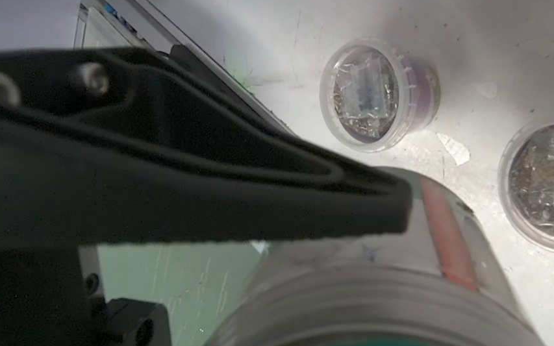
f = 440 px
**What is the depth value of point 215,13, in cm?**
46.8 cm

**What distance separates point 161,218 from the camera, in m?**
0.070 m

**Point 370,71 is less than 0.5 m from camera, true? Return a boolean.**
true

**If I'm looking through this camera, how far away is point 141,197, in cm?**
6.9 cm

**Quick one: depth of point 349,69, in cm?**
28.8 cm

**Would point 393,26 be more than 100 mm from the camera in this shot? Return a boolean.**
true

